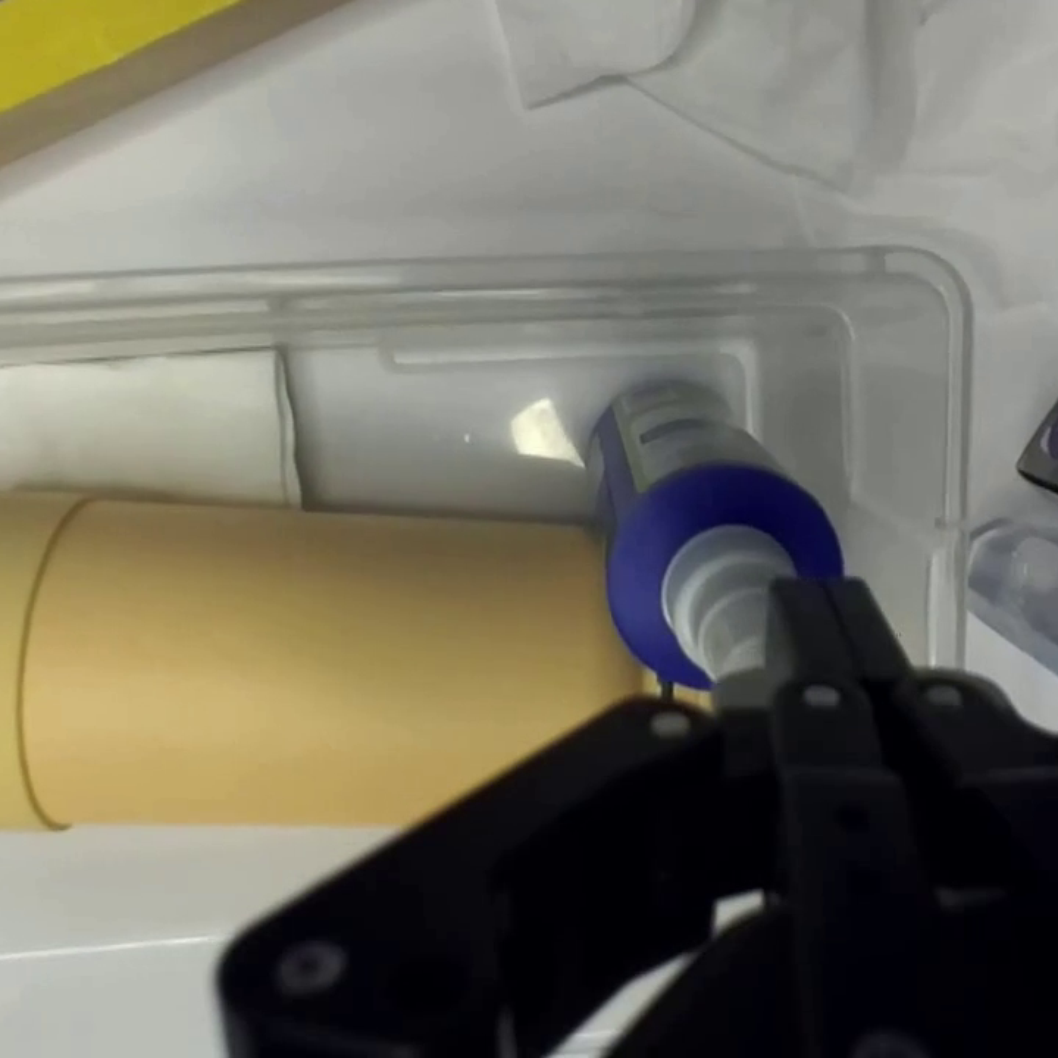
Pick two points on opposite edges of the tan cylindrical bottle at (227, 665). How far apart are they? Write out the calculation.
Actual span ~ 8.6 cm
Edge pixels: (227, 509), (227, 822)
Span in pixels = 822 - 509 = 313 px
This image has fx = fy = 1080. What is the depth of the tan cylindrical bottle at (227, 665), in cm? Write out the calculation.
Depth = focal length * actual span / span in pixels = 1080 * 8.6 / 313 = 29.7 cm
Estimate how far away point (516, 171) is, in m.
0.34
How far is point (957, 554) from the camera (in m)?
0.26
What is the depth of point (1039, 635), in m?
0.33
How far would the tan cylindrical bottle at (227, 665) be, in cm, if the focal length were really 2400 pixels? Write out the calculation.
Depth = focal length * actual span / span in pixels = 2400 * 8.6 / 313 = 65.9 cm
